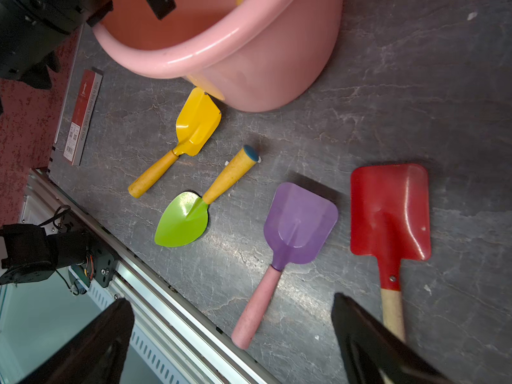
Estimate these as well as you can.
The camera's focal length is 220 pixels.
Operator: In the camera view, which side of the red shovel @ x=390, y=205, right or left, faces toward the gripper?
Robot: left
Operator: Would nudging the purple shovel @ x=302, y=216 a little to the left in the camera's view make the gap between the purple shovel @ x=302, y=216 and the gripper smaller or larger?
Robot: smaller
Operator: Coming at the pink handle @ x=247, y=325 from the same side as the red shovel @ x=390, y=205: is that the left or right in the camera image?
Robot: right
Operator: Cropping slivers off the image's lower edge, which object is lost sooner, the pink handle or the purple shovel @ x=302, y=216?
Robot: the pink handle
